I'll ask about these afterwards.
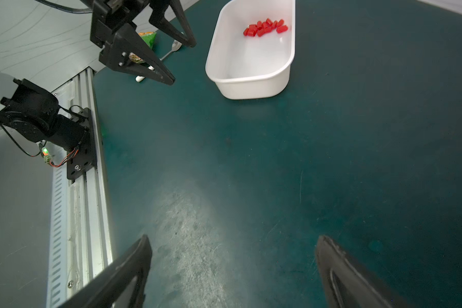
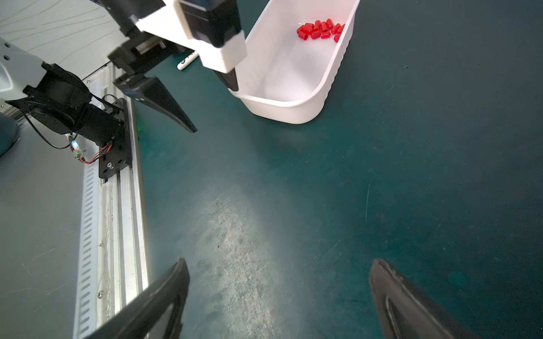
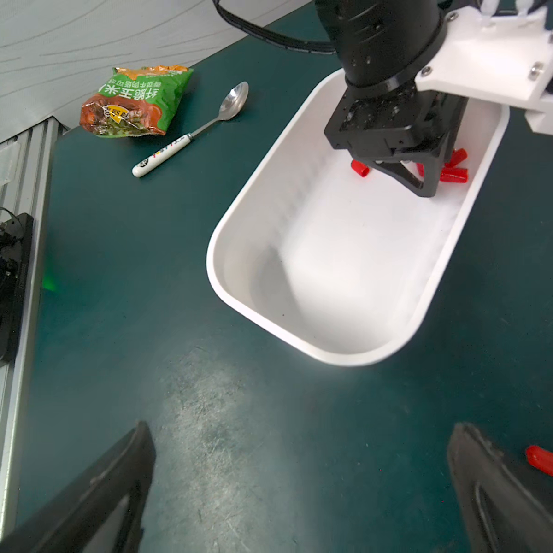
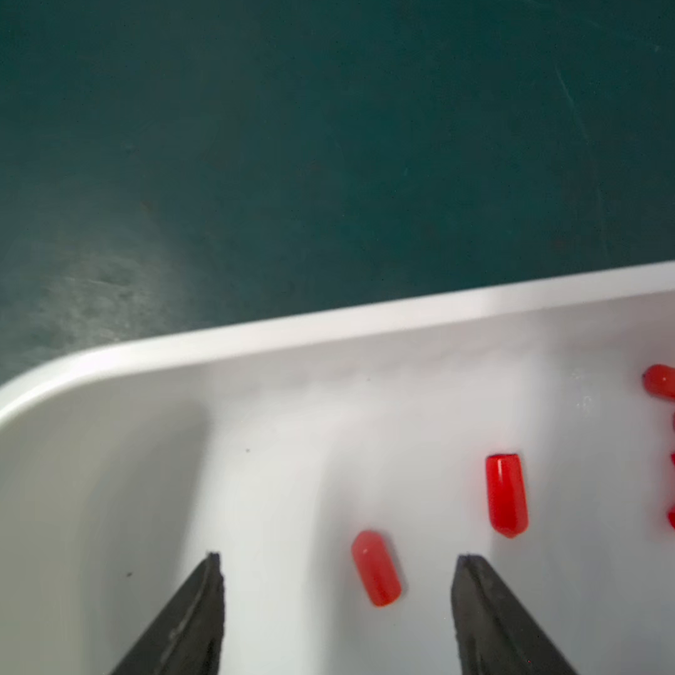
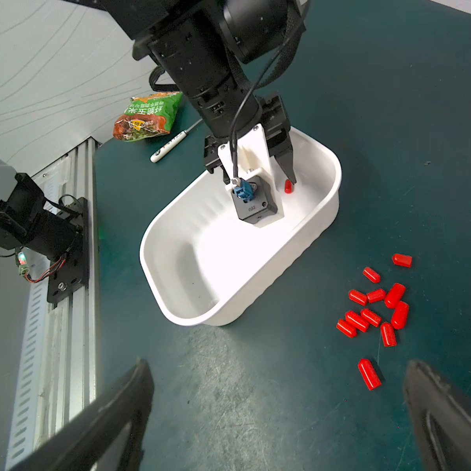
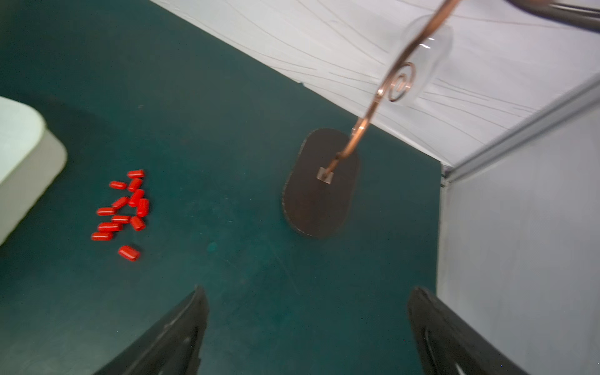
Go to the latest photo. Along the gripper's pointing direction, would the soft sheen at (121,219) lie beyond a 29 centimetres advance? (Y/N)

N

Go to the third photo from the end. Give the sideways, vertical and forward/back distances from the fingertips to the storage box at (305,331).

1 centimetre to the left, 5 centimetres up, 2 centimetres forward

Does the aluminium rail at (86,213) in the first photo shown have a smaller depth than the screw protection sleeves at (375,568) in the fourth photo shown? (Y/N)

N

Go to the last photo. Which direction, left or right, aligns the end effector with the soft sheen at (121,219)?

Left

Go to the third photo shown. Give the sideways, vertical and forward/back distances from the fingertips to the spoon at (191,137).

15 centimetres to the left, 5 centimetres up, 39 centimetres forward

